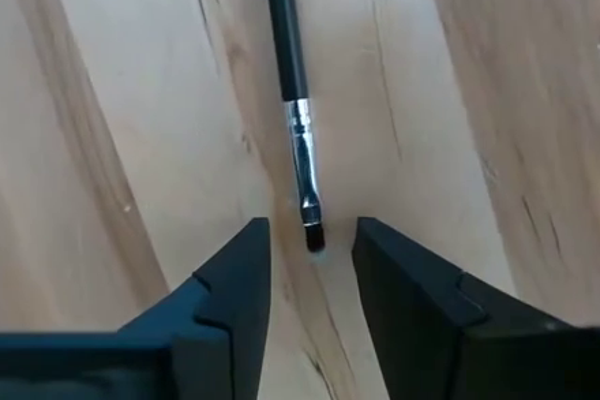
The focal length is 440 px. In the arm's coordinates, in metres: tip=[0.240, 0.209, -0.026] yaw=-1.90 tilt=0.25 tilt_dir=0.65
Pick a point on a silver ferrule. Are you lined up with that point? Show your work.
Silver ferrule: at (299, 118)
Spot straight below the gripper: (321, 231)
Gap right in the picture ≈ -0.003 m
Gap up in the picture ≈ 0.031 m
Picture right, in the arm's axes = (cos(yaw), sin(yaw)) = (cos(-1.90), sin(-1.90)) = (-0.323, -0.946)
Picture up, in the arm's axes = (-sin(yaw), cos(yaw)) = (0.946, -0.323)
Move = gap right × picture right + gap up × picture up = -0.003 × (-0.323, -0.946) + 0.031 × (0.946, -0.323) = (0.030, -0.007) m
New position = tip + move = (0.240, 0.209) + (0.030, -0.007) = (0.270, 0.202) m
Length of the move = √(0.030² + (-0.007)²) = 0.031 m
Lined up (within 0.02 m)? 0.031 ≥ 0.02, so no
